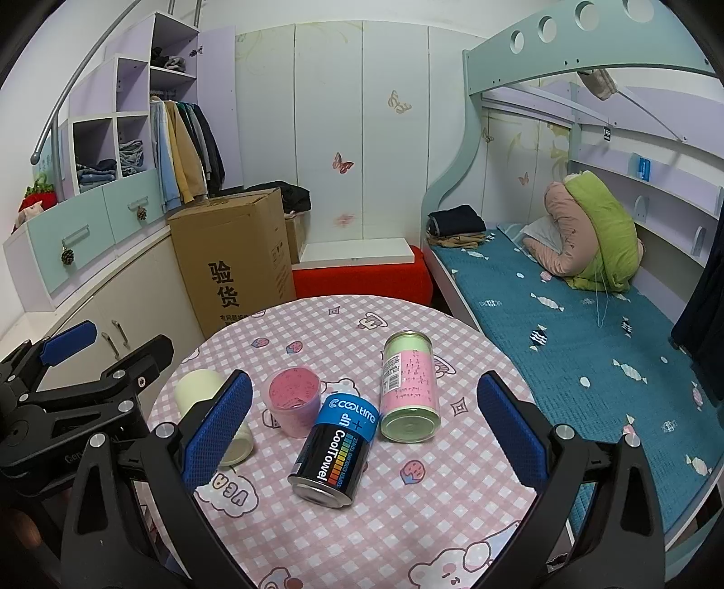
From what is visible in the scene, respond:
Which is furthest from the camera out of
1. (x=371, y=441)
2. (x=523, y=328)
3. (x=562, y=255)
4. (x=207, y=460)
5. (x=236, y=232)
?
(x=562, y=255)

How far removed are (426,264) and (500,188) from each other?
2.426 feet

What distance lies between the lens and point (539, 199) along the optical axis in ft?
5.316

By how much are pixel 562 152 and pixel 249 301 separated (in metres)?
2.215

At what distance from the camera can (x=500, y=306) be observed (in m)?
1.011

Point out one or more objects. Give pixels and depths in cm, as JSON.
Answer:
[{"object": "black-and-blue can", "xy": [335, 449], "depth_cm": 22.9}, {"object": "pink-and-green can", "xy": [409, 390], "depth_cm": 28.3}]

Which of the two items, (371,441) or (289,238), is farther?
(289,238)

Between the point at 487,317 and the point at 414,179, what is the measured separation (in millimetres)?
1022

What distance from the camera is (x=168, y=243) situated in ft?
3.206

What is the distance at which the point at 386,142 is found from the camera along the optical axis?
4.823 ft

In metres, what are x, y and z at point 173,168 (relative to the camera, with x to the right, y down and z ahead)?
(-0.860, -0.574, 0.968)

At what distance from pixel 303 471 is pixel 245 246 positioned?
3.159 ft

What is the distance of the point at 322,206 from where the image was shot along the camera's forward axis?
5.439ft

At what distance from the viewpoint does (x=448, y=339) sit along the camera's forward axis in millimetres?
453

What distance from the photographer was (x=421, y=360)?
0.323 m

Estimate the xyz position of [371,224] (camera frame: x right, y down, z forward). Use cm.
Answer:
(6.1, -44.4, 172.9)

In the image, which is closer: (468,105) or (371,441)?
(371,441)

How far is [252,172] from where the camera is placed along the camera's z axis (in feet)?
4.942
